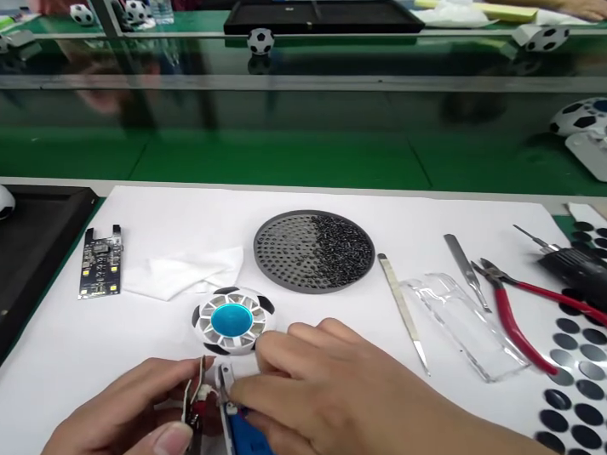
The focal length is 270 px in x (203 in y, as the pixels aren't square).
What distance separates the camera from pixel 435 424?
126 millimetres

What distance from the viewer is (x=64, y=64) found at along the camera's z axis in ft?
3.454

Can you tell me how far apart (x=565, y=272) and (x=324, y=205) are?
0.742 ft

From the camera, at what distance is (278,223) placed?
0.291 metres

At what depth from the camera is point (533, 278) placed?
0.308 metres

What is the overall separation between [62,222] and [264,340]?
259 mm

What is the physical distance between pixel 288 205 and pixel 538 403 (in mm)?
290

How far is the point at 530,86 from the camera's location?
3.997ft

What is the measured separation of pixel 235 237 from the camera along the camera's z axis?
275mm

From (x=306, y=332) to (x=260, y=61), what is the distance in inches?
31.88

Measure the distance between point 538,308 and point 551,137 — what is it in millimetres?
390

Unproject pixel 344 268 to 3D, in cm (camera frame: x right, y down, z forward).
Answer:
(3.5, 5.2, 26.2)

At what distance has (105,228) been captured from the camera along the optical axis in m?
0.254

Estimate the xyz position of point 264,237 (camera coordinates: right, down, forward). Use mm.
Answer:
(-42, 15, 276)

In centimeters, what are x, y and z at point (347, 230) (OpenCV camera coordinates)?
(4.2, 0.6, 29.0)

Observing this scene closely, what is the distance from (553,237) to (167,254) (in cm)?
40.9

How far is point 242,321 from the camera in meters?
0.172

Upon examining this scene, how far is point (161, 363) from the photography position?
0.154 metres
